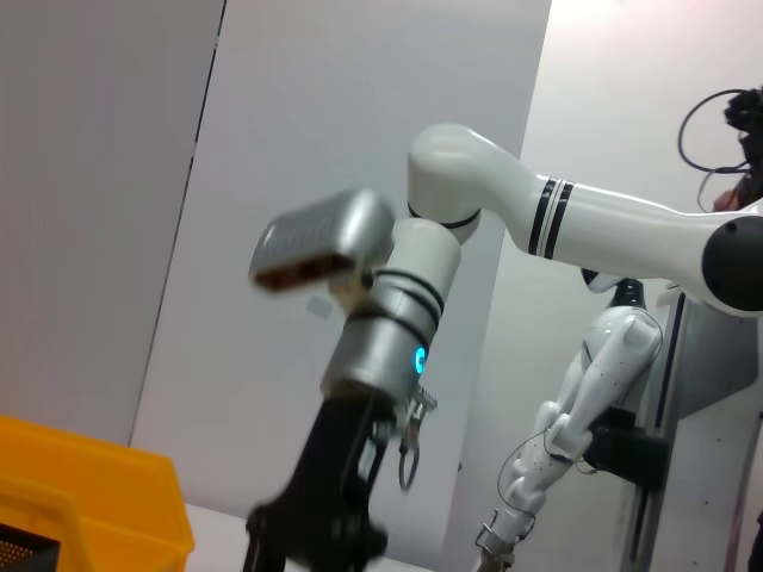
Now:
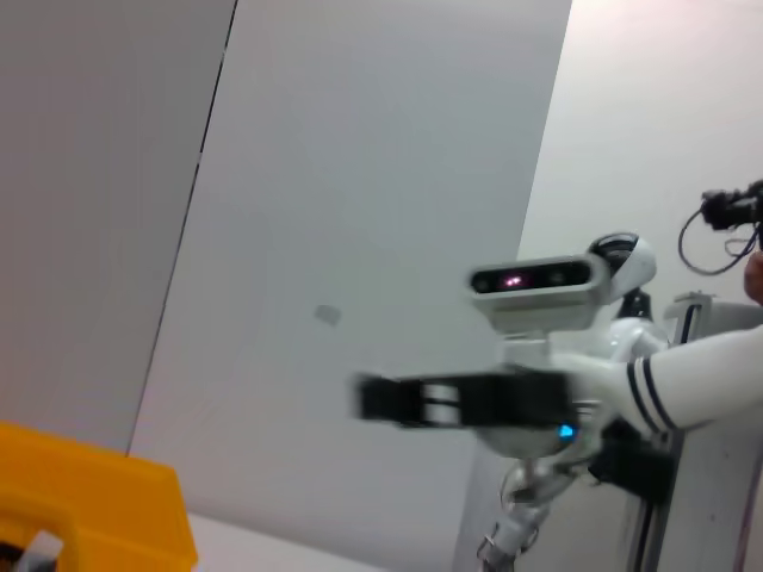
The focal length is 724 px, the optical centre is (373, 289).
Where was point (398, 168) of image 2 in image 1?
[388, 163]
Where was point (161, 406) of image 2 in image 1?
[159, 400]
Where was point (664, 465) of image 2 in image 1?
[658, 451]
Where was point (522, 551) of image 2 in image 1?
[520, 538]
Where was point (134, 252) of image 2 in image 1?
[129, 249]
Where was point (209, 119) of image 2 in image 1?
[201, 118]
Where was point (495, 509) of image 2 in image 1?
[493, 497]
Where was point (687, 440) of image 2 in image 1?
[679, 426]
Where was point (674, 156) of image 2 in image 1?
[666, 145]
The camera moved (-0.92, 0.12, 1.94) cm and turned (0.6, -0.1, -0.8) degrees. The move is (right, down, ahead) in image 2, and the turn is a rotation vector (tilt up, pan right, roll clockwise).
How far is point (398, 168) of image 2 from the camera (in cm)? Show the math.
Same point in image 1: (388, 163)
Lens distortion: small
Without the rotation = (388, 163) rotated by (-0.6, 0.1, 0.8) degrees = (391, 171)
Shift in x = 391 - 398 = -7 px, too small to triangulate
Estimated depth ≈ 86.7 cm
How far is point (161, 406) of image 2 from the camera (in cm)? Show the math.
Same point in image 1: (159, 400)
Lens distortion: small
Without the rotation = (159, 400) rotated by (-0.6, 0.1, 0.8) degrees = (158, 405)
Shift in x = 158 - 161 = -3 px, too small to triangulate
Estimated depth ≈ 86.8 cm
